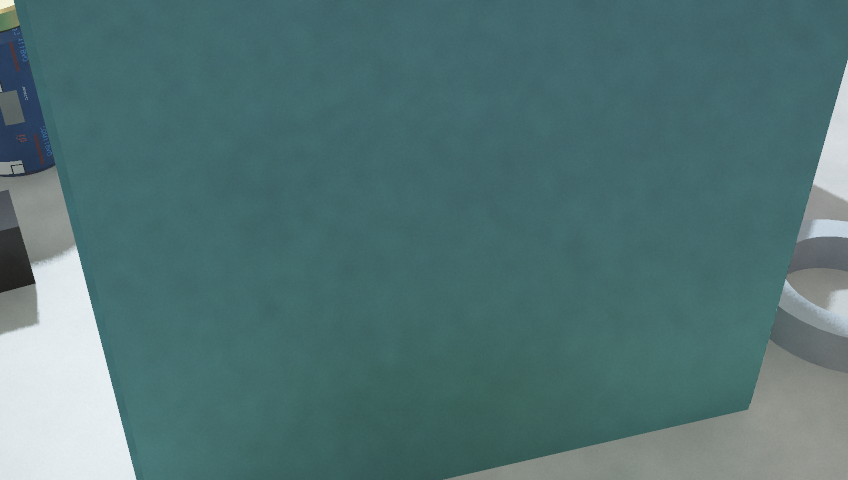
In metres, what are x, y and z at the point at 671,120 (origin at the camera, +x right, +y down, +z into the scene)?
(0.096, -0.046, 0.386)

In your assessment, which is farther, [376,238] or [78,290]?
[78,290]

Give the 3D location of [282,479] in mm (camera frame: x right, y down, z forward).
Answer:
(-63, 107, 441)

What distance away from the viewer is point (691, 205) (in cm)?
41.5

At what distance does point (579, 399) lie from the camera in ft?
1.535

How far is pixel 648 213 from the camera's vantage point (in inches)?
16.18

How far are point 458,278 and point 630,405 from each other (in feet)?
0.440

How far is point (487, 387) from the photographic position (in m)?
0.445

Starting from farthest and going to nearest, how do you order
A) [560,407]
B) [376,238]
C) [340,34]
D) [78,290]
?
[78,290] → [560,407] → [376,238] → [340,34]

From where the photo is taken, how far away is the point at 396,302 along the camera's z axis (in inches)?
15.75

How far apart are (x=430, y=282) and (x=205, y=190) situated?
0.333 feet

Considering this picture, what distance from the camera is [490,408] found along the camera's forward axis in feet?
1.488

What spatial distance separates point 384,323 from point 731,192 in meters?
0.156

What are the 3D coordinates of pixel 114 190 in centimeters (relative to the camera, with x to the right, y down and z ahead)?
(-10.4, -1.7, 33.5)

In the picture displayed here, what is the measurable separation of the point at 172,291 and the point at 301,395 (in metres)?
0.079

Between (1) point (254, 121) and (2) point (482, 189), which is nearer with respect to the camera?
(1) point (254, 121)

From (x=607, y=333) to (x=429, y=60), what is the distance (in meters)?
0.169

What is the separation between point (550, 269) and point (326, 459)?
0.432ft

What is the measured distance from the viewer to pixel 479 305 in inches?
16.30

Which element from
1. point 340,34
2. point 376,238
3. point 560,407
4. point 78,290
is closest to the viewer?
point 340,34

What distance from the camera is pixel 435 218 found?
38.1 cm

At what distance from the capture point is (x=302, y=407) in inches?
16.50
